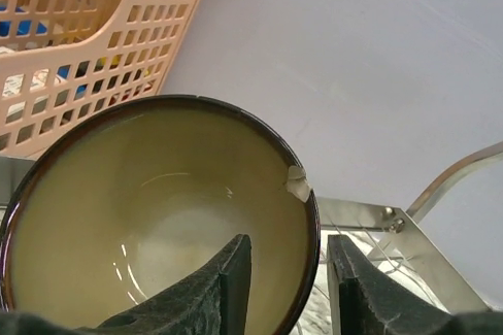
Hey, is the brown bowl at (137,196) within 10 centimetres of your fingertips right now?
Yes

